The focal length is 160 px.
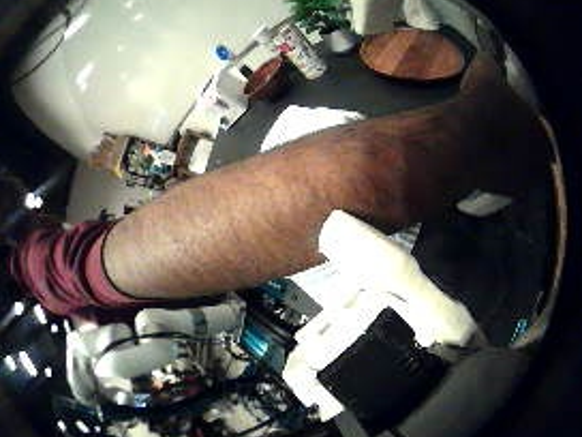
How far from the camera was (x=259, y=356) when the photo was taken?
40.0 centimetres

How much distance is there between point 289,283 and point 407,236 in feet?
0.770

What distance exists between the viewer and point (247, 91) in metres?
0.474

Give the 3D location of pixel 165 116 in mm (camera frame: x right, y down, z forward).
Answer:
(-1092, -932, 1021)

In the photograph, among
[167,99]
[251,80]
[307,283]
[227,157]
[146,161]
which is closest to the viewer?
[307,283]

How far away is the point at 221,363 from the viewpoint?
1.450 meters

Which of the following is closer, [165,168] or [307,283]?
[307,283]

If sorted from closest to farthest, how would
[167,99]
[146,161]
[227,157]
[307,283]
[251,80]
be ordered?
1. [307,283]
2. [251,80]
3. [227,157]
4. [167,99]
5. [146,161]

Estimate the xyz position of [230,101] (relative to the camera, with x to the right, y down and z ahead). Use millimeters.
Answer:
(-233, -477, 532)

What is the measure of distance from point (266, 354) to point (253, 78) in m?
0.945

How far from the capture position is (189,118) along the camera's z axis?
107.2cm

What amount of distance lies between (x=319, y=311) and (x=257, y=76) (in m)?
0.755

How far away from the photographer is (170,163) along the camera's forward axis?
3.563ft

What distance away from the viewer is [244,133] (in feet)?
1.867

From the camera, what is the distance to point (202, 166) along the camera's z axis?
1.133m

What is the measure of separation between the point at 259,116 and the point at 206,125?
1.004 metres

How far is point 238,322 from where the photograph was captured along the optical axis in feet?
1.531

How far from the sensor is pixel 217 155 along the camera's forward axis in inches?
27.30

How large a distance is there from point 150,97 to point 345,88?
1.437m

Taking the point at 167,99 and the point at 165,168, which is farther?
the point at 165,168

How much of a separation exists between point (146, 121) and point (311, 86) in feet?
5.612

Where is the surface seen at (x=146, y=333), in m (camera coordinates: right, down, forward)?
(-0.331, 0.277, 0.230)

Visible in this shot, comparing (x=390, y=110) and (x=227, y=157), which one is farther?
(x=227, y=157)
